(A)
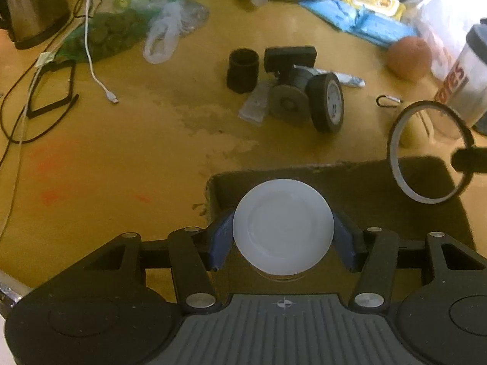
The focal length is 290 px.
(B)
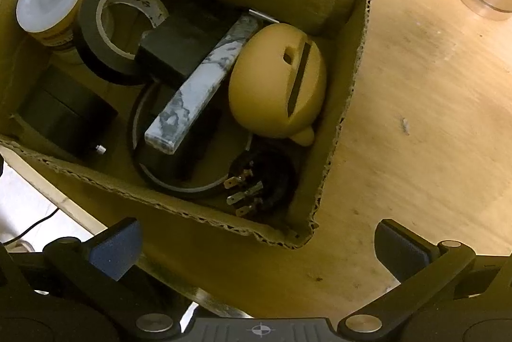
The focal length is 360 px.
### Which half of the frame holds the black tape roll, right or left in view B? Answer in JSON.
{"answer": "left"}

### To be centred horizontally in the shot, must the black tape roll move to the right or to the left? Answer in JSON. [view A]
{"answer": "left"}

